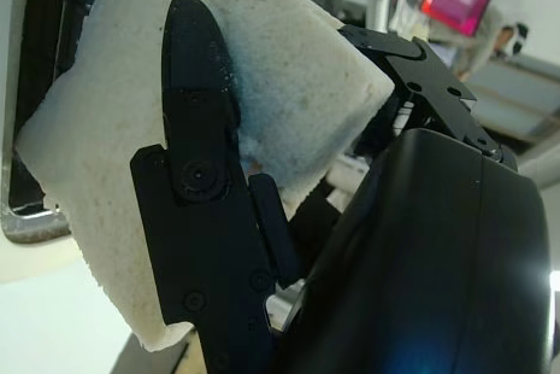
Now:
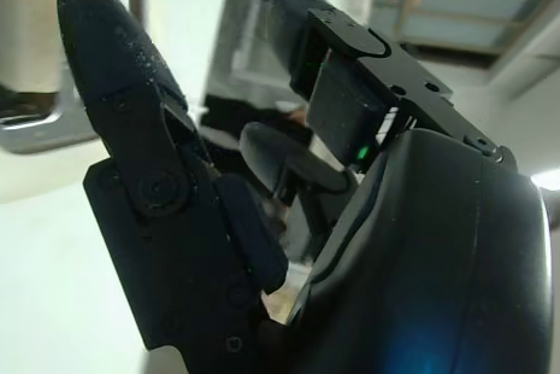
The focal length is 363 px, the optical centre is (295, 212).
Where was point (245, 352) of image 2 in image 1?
on the gripper
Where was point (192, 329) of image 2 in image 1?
on the gripper
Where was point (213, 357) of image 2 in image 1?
on the gripper
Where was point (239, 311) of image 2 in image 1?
on the gripper
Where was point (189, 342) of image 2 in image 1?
on the gripper
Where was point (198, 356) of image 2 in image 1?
on the gripper
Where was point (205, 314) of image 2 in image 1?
on the gripper
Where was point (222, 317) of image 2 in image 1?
on the gripper
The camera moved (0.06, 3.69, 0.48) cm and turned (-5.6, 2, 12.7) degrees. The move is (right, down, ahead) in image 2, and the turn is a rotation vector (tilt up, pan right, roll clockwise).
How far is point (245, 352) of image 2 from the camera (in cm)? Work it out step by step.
Same point in image 1: it moves with the camera, so can't triangulate
Estimated depth ≈ 7.1 cm
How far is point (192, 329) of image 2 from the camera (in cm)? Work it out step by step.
Same point in image 1: it moves with the camera, so can't triangulate
Estimated depth ≈ 7.2 cm
